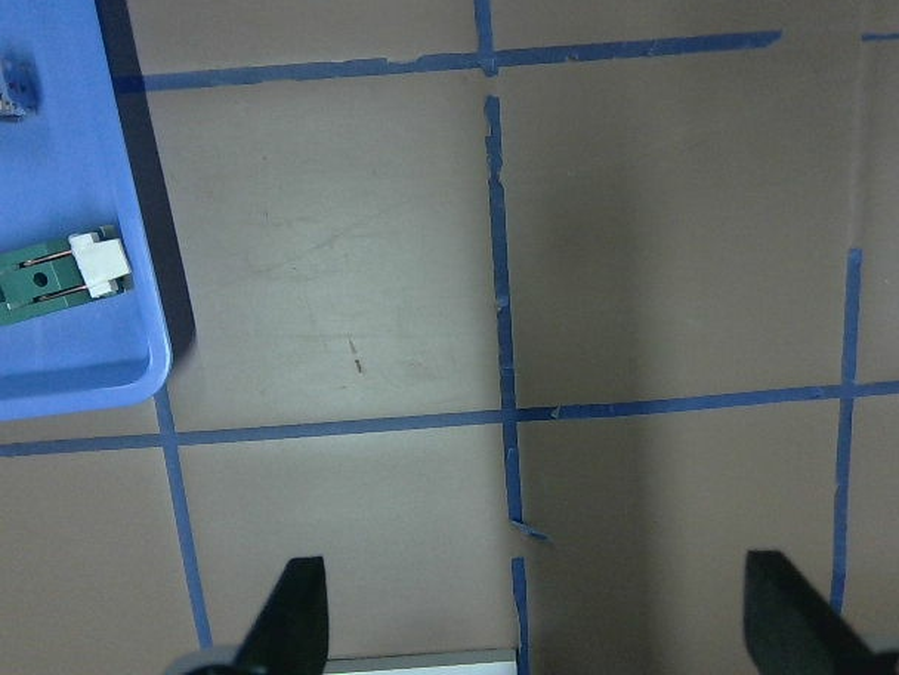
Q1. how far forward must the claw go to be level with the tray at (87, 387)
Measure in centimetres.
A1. approximately 28.8 centimetres

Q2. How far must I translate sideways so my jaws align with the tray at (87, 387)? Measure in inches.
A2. left by 10.7 inches

